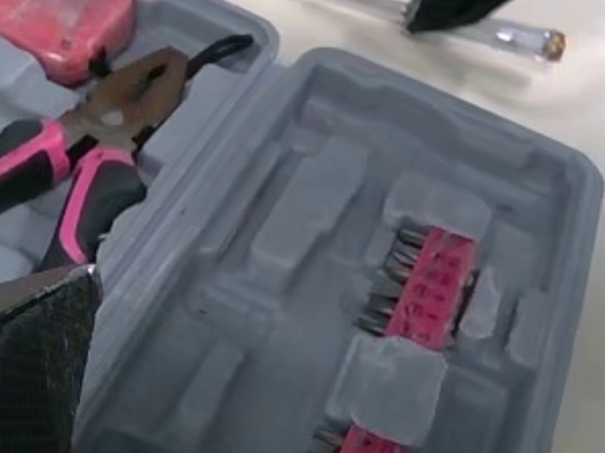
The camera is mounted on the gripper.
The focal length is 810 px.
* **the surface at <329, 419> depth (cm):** 22
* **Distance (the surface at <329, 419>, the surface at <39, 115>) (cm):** 13
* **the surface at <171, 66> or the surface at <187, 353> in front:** surface at <187, 353>
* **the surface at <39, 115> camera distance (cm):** 26
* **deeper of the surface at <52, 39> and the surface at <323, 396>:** surface at <52, 39>
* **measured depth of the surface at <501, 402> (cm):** 23
